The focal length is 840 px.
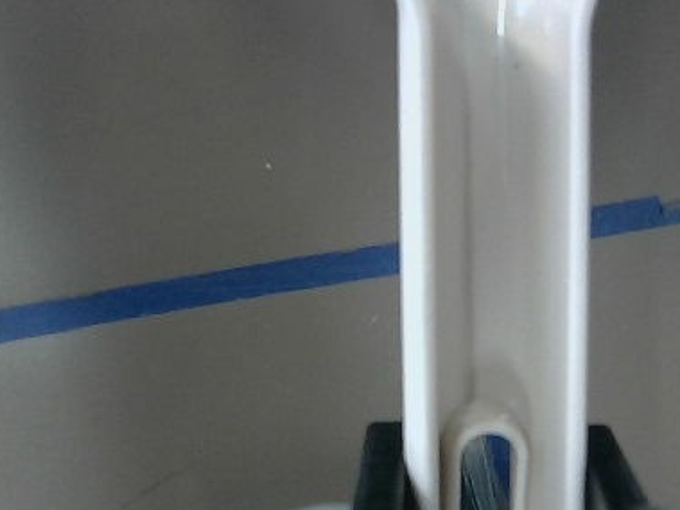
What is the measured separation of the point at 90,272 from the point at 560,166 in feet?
0.47

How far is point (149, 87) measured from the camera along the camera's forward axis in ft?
0.73

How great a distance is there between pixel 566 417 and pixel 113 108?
0.14 metres

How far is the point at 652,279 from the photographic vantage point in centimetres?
24.5

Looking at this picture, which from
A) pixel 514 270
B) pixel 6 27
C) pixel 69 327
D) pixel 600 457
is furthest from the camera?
pixel 69 327

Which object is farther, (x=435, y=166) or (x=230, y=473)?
(x=230, y=473)

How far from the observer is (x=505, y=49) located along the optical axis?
0.16 meters

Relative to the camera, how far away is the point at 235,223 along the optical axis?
9.32 inches

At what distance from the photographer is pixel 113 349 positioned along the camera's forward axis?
0.25 m

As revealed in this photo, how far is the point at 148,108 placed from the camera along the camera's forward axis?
225mm

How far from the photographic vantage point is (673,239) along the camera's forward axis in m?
0.24

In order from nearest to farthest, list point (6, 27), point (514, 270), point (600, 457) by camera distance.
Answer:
point (600, 457) → point (514, 270) → point (6, 27)

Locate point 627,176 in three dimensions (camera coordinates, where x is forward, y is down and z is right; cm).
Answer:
(23.4, -2.2, 8.2)

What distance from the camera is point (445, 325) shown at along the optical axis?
0.15 m

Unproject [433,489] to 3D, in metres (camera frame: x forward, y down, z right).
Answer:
(0.141, 0.040, 0.016)

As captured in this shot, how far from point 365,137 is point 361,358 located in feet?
0.22

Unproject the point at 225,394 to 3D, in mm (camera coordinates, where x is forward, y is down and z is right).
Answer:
(255, 42, -34)

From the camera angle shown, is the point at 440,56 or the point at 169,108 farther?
the point at 169,108

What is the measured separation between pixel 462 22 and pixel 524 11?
0.039ft

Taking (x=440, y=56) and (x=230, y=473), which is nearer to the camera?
(x=440, y=56)

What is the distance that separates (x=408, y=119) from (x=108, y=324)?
136 mm

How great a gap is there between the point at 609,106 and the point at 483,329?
0.323ft

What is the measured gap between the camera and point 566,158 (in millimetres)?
150
